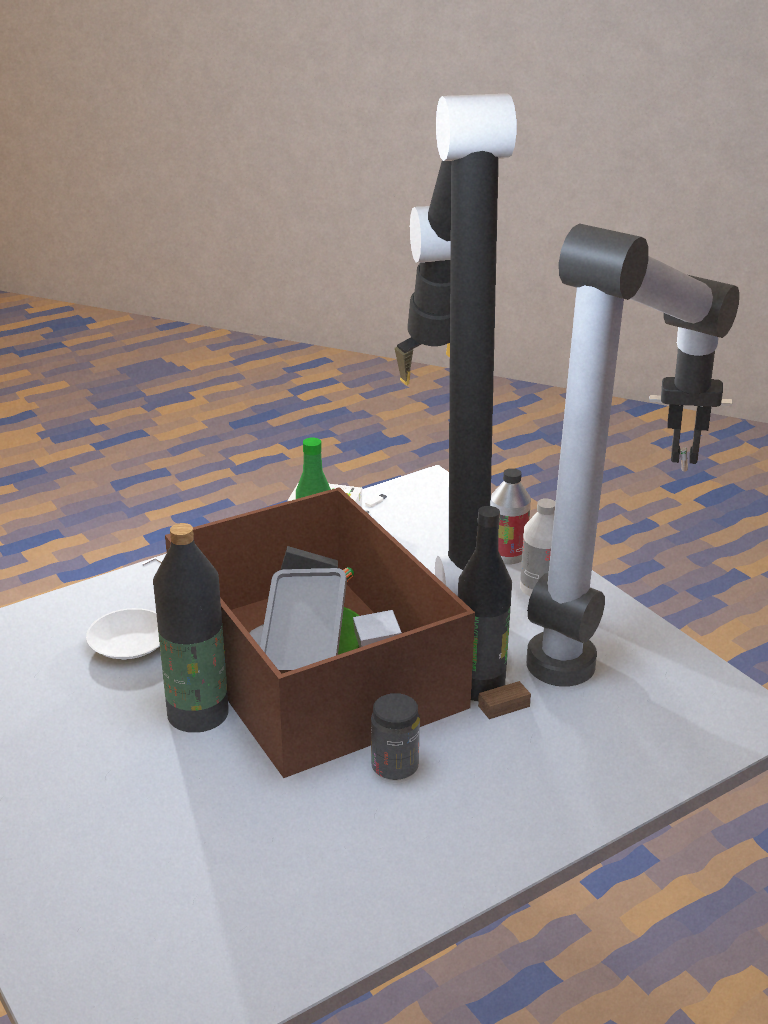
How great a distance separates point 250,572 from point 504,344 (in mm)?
2912

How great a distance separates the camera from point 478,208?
168.6 cm

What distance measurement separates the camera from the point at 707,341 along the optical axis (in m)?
1.916

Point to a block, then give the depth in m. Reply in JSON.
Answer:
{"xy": [504, 700], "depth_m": 1.823}

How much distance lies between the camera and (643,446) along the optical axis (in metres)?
4.365

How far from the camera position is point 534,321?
15.361 feet

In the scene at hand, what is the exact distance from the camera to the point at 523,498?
2123mm

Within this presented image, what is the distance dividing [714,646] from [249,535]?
5.893 ft

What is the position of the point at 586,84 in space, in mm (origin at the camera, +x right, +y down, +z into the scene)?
(670, -1413, 4203)

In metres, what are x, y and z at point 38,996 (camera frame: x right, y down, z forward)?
(-0.385, 0.539, 1.415)

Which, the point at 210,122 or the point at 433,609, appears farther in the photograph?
the point at 210,122

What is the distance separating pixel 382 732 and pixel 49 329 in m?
3.946

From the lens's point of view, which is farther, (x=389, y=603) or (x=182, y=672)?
(x=389, y=603)

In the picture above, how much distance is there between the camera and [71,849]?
63.17 inches

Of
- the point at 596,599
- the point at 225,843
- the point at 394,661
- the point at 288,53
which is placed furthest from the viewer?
the point at 288,53

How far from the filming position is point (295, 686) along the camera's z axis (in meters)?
1.651

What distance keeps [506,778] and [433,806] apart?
0.114m

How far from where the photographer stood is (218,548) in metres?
1.981
